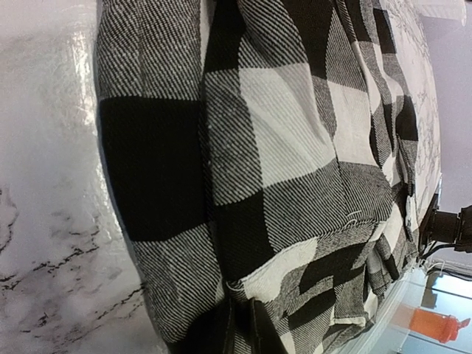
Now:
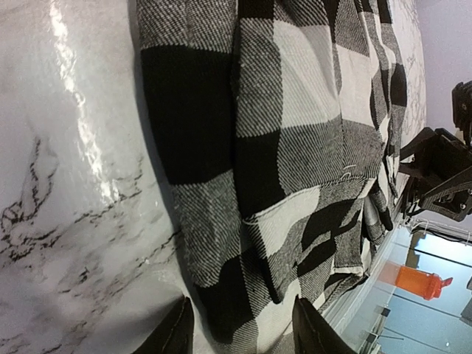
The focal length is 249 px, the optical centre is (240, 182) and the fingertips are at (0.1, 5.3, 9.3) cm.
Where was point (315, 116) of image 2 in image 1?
[300, 168]
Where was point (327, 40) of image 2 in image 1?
[308, 80]
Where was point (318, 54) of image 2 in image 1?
[299, 96]
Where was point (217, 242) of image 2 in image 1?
[181, 300]
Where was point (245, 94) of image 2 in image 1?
[216, 158]
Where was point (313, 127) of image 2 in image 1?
[300, 180]
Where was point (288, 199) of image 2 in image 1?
[278, 256]
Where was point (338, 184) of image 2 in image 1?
[341, 232]
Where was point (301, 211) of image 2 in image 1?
[293, 265]
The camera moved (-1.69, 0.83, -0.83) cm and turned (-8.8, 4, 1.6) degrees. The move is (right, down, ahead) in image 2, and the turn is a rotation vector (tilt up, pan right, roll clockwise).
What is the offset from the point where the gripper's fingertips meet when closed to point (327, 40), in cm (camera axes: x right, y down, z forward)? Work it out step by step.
Same point in image 1: (308, 80)
Lens distortion: too large to triangulate
Depth ≈ 7.6 cm
Right of the camera ≈ 3.1 cm
Down from the camera ≈ -5.1 cm
Offset = (right, down, depth) - fingertips = (3.1, -5.1, 7.6) - (0.1, 5.3, 9.3) = (3.0, -10.4, -1.7) cm
Between the fingers? no
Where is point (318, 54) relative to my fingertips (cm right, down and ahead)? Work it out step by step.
Same point in image 1: (299, 96)
Lens distortion: too large to triangulate
Depth ≈ 7.8 cm
Right of the camera ≈ 2.8 cm
Down from the camera ≈ -4.5 cm
Offset = (right, down, depth) - fingertips = (2.8, -4.5, 7.8) - (0.1, 5.3, 9.3) = (2.7, -9.8, -1.5) cm
Between the fingers? no
